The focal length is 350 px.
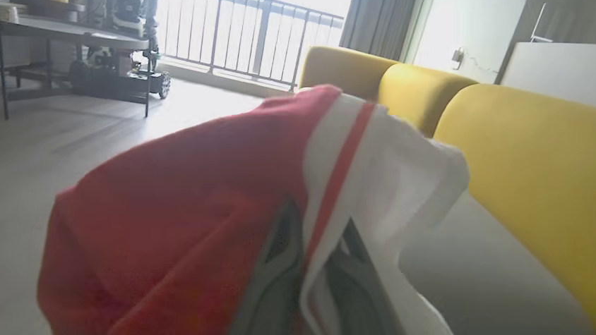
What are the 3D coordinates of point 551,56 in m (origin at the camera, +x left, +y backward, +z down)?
(-1.020, -1.345, -0.451)

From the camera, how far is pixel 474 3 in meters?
2.05

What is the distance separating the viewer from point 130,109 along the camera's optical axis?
232.9 cm

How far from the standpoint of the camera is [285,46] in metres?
3.74

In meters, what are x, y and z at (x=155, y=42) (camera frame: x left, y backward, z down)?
(1.060, -2.651, -0.935)

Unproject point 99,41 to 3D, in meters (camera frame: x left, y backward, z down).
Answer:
(1.008, -1.799, -0.643)

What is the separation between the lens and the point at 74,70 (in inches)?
98.81

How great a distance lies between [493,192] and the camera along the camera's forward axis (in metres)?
1.01

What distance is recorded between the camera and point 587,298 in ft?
2.08

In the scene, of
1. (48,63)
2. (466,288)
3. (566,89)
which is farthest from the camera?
(48,63)

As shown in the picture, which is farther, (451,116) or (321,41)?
(321,41)

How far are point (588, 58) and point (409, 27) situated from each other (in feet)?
7.81

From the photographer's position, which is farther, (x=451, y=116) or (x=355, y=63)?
(x=355, y=63)

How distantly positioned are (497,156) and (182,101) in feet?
7.91

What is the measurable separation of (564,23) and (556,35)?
6.2 cm

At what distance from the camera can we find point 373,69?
104.51 inches

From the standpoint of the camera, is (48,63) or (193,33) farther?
(193,33)

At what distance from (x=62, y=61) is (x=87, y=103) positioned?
1.923ft

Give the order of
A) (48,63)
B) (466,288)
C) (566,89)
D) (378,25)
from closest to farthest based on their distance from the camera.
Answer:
(466,288), (566,89), (48,63), (378,25)

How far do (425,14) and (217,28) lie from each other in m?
2.07

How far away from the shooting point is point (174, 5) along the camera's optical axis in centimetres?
364.9

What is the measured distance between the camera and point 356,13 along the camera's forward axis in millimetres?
3419

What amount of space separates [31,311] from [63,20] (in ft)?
7.59
